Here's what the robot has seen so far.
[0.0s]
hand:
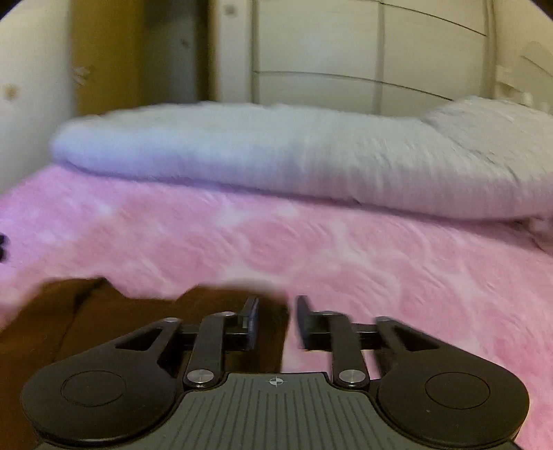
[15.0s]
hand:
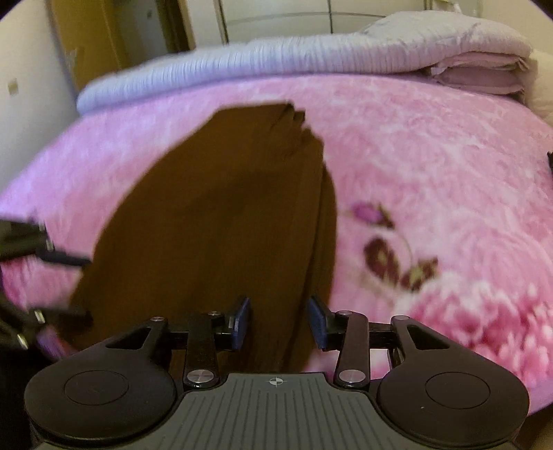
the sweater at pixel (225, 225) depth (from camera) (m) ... 0.215
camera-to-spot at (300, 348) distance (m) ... 0.141
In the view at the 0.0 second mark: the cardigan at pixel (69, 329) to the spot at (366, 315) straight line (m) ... 0.328
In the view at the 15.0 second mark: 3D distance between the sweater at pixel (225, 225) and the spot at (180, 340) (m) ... 0.141
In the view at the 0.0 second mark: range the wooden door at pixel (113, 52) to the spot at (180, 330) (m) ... 1.992
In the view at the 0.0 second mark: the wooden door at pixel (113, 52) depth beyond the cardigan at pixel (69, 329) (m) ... 0.926
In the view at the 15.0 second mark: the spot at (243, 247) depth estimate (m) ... 0.195
